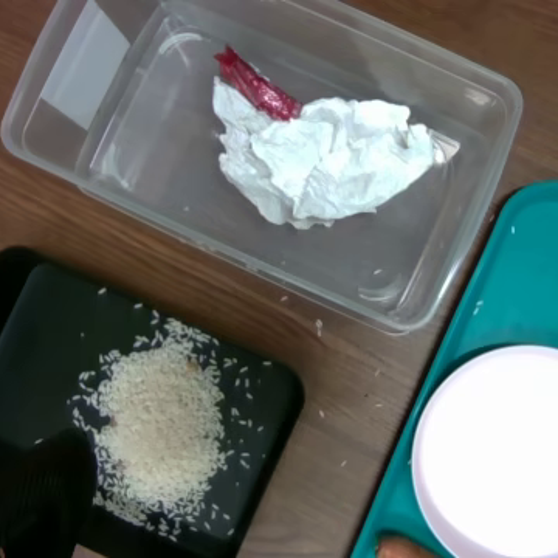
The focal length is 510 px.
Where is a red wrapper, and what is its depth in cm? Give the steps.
Location: (267, 98)
Edge pixels: (215, 55), (293, 117)
Size in the image = sqrt((293 - 215)^2 + (117 - 55)^2) = 100 px
True size ≈ 8.0 cm
Distance = focal length * true size / size in the image = 510 * 8.0 / 100 = 40.8 cm
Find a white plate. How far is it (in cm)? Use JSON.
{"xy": [512, 416], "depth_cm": 41.6}
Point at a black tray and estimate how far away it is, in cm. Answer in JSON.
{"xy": [41, 326], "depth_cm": 42.3}
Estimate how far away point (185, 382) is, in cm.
41.9
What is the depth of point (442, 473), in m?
0.413
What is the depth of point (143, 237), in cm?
43.3
